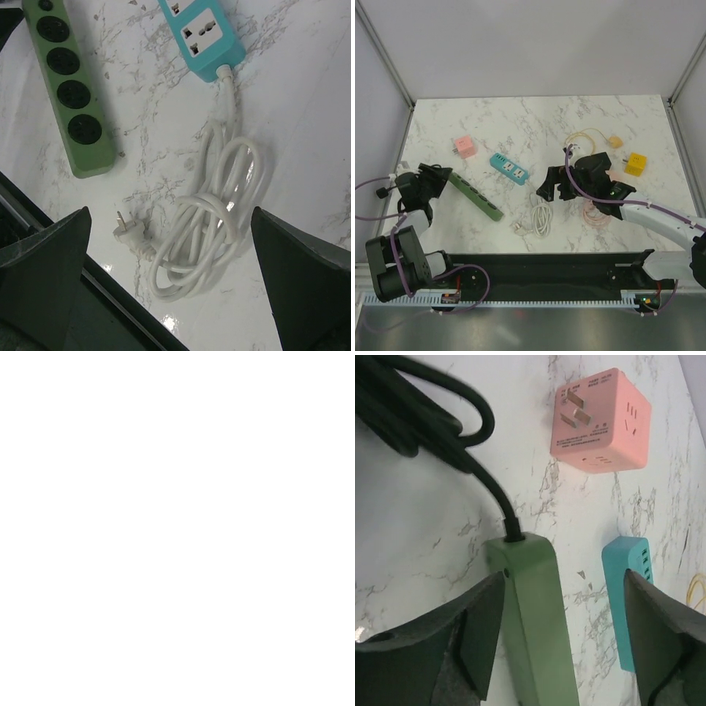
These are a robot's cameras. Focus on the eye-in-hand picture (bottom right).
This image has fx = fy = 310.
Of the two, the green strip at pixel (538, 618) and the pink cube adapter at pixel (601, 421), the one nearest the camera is the green strip.
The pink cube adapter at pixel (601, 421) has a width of 8.1 centimeters.
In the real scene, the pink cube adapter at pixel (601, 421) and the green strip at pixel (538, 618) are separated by 14.6 centimeters, point to point.
